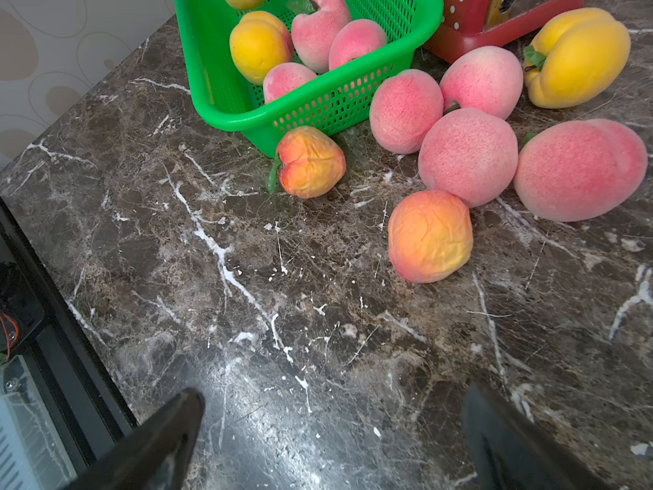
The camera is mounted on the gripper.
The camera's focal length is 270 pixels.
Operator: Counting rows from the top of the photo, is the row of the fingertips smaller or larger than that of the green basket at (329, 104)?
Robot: larger
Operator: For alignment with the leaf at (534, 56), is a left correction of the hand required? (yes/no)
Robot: no
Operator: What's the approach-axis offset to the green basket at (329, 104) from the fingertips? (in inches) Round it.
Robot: about 10 inches
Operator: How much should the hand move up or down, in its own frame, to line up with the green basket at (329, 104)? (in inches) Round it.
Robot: up by 3 inches
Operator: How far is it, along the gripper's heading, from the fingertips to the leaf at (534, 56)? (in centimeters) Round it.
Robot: about 26 centimeters
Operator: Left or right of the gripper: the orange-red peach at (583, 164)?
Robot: right
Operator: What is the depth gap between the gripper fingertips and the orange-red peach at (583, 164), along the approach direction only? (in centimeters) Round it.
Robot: about 14 centimeters
